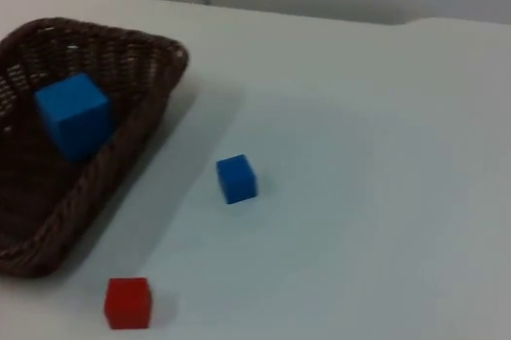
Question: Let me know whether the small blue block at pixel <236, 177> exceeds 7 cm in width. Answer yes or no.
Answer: No

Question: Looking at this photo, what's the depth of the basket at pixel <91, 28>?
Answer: 61.7 cm

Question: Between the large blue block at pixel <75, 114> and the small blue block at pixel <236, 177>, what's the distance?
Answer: 15.3 cm

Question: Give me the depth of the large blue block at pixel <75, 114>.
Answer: 53.0 cm

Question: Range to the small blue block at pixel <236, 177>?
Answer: 52.2 cm

